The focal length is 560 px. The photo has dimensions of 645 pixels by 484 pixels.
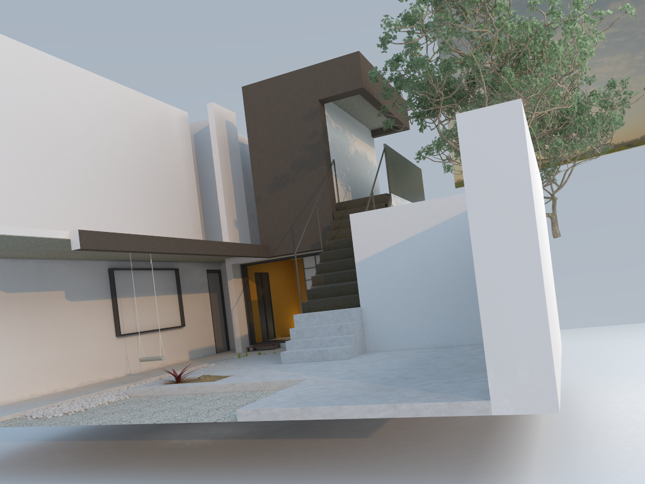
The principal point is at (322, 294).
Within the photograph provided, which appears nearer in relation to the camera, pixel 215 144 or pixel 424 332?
pixel 424 332

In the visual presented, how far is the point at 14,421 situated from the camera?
6847mm

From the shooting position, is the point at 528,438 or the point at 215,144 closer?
the point at 528,438

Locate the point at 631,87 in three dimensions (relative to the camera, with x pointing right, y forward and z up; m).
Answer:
(10.34, 18.60, 6.91)

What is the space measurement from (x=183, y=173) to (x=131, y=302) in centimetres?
362

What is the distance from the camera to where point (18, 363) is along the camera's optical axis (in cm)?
850

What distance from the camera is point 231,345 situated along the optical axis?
13.8 m

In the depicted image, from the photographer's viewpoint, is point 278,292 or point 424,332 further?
point 278,292

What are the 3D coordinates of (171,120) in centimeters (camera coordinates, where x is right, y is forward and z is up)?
(-344, 1267, 398)

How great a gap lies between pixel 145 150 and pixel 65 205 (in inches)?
105

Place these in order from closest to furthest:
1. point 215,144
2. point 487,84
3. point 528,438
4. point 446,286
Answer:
point 528,438
point 446,286
point 487,84
point 215,144

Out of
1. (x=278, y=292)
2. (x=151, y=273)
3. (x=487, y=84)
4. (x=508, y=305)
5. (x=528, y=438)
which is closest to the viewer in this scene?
(x=508, y=305)

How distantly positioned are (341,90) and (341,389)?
7.54 metres

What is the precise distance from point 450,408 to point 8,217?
7528 mm

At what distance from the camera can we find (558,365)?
5.20 m

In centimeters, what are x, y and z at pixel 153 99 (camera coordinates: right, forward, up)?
(-370, 1216, 426)

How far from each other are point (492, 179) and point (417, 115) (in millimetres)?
6544

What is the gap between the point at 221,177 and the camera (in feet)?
42.0

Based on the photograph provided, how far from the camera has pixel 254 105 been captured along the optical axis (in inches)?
473

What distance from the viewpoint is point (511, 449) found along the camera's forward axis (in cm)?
549

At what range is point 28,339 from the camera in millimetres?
8709

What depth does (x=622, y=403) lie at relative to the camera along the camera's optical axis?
6782 millimetres

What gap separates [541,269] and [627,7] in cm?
723
